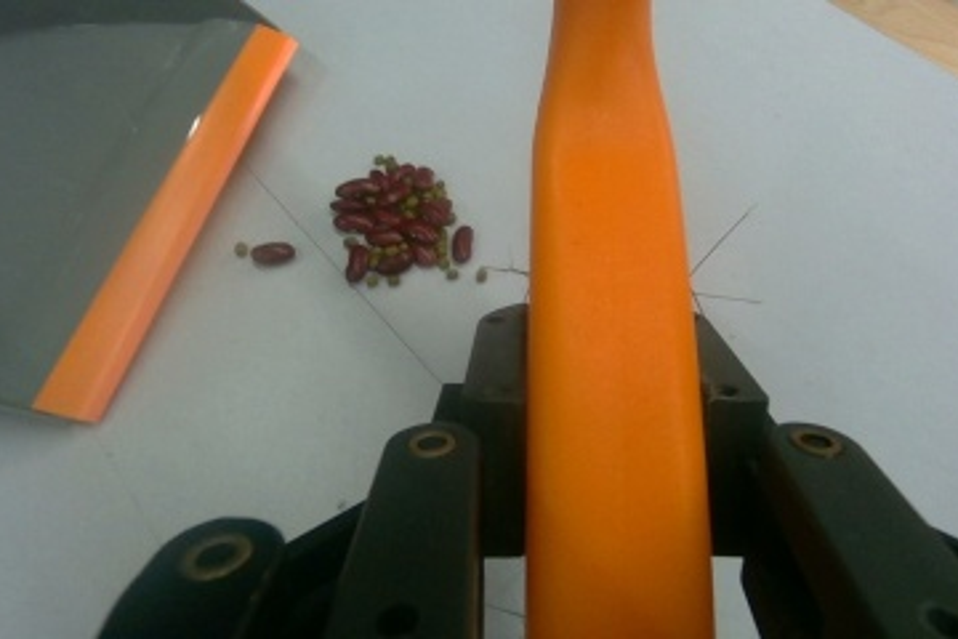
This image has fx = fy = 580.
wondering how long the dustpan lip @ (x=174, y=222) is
Somewhere around 16 centimetres.
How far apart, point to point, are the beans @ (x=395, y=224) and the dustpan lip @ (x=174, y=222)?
Somewhere around 8 centimetres.
